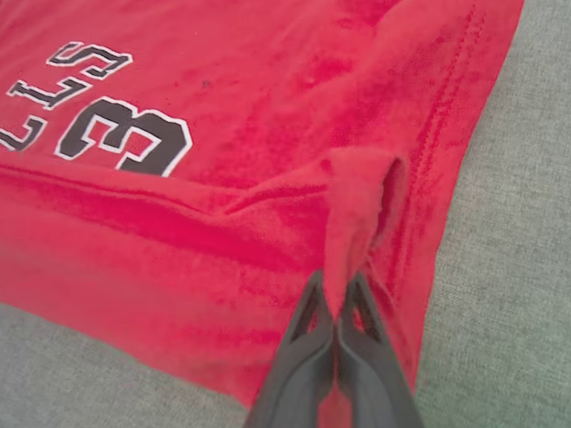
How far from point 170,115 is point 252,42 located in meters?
0.060

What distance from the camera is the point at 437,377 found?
133 mm

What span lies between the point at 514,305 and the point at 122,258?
0.144 m

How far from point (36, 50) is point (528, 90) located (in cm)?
31.3

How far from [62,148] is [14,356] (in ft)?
0.351

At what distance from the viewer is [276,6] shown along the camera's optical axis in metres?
0.223

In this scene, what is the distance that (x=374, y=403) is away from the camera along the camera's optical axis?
64 mm

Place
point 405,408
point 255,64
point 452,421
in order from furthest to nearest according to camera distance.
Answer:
point 255,64 > point 452,421 > point 405,408

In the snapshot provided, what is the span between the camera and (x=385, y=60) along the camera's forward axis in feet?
0.469

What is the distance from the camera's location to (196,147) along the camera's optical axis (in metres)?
0.201

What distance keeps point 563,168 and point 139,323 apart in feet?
0.583

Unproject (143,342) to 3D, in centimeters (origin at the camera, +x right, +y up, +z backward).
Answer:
(-5.4, -5.0, -16.3)

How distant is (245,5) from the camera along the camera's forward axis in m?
0.237

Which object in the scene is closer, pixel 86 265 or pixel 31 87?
pixel 86 265

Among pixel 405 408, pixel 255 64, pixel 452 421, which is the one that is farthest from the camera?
pixel 255 64

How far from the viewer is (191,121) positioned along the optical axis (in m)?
0.210

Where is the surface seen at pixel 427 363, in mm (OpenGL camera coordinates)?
(49, -52, -136)

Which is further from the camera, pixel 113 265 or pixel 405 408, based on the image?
pixel 113 265

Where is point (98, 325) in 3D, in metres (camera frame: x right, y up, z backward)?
(-0.077, -0.046, -0.175)

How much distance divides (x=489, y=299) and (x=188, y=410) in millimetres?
118

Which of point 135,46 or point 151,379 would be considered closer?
point 151,379

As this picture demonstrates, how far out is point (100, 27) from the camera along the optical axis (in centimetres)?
28.0

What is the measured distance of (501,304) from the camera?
0.136m
